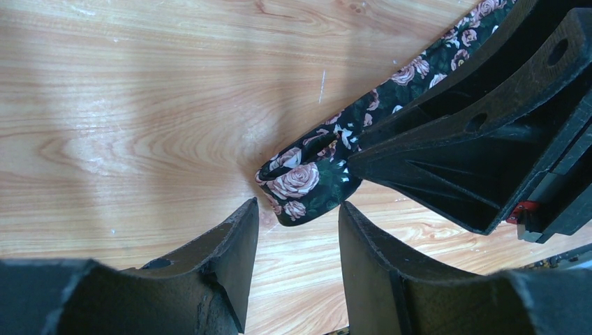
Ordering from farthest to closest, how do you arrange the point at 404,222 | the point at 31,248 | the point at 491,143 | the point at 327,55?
the point at 404,222 > the point at 327,55 > the point at 31,248 > the point at 491,143

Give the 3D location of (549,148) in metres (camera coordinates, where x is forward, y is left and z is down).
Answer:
(0.102, -0.085, -0.008)

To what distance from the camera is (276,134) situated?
0.209 m

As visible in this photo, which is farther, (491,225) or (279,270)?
(279,270)

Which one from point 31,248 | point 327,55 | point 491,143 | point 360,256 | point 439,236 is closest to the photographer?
point 360,256

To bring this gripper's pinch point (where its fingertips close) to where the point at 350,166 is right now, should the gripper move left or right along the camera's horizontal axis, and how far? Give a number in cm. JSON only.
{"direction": "right", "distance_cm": 3.0}

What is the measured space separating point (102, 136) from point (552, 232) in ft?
0.740

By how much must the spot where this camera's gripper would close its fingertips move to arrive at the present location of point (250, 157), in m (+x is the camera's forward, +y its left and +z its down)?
(0.055, 0.033, -0.026)

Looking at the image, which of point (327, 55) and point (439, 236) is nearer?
point (327, 55)

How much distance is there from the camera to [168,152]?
18.1 centimetres

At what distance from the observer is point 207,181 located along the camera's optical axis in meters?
0.195

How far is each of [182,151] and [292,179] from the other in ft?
0.227

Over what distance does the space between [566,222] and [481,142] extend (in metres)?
0.047

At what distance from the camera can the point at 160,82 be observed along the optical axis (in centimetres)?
17.2

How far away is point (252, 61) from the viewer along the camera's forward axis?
0.192 metres

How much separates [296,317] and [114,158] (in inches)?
7.18

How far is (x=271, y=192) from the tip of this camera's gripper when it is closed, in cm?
4.4

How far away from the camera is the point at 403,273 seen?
0.209 ft

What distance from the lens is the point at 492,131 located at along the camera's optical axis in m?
0.110

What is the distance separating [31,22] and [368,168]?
0.596 feet

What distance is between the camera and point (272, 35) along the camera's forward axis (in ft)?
0.640

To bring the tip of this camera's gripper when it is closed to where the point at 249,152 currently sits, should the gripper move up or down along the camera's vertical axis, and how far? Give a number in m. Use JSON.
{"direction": "up", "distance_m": 0.029}

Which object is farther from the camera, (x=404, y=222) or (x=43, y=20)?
(x=404, y=222)

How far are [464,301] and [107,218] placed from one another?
7.39 inches

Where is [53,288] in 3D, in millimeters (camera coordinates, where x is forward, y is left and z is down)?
(32, 27, 13)

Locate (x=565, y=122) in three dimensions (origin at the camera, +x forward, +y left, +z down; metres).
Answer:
(0.094, -0.083, -0.015)

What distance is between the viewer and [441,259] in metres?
0.323
